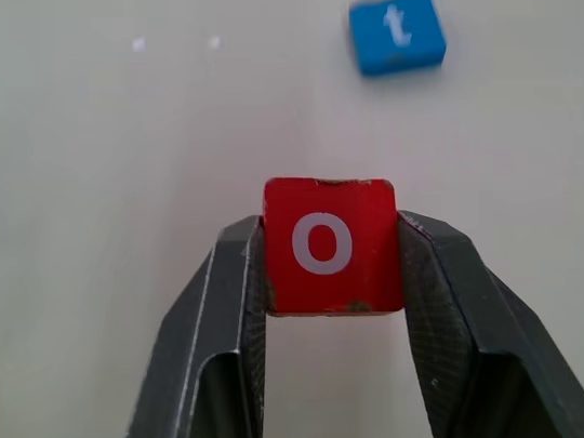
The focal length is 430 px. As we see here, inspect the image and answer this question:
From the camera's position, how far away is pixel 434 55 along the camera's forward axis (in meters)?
0.155

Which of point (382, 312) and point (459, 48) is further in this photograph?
point (459, 48)

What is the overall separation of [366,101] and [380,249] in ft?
0.268

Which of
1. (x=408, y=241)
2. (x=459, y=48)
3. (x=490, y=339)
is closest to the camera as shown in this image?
(x=490, y=339)

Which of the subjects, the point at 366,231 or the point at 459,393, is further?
the point at 366,231

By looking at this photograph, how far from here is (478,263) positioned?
0.071 metres

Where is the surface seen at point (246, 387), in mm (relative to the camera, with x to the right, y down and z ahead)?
(-7, 25, 63)

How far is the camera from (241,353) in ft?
0.198

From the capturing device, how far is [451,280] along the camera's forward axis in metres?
0.068

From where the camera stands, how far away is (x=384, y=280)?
94 mm

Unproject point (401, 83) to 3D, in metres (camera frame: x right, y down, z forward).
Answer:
(0.041, -0.051, 0.160)

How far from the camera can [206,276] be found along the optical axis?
0.073 m

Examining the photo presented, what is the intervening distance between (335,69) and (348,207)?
0.088 meters

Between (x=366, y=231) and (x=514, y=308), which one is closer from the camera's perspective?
(x=514, y=308)

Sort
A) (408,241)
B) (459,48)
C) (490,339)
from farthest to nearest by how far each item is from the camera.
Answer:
(459,48) > (408,241) > (490,339)

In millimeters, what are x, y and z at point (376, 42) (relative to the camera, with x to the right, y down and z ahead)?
(32, -66, 159)

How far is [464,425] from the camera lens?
0.064 metres

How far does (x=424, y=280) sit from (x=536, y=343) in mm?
21

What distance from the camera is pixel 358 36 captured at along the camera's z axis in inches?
6.36

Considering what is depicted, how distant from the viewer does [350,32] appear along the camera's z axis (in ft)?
0.564

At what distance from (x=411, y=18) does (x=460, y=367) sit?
0.454 feet

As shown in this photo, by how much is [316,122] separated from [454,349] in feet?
0.363

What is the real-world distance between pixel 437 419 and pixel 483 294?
0.022 meters
